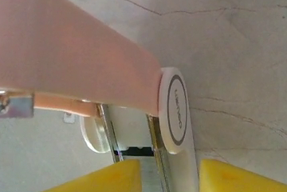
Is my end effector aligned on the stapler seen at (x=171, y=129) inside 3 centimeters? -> Yes.
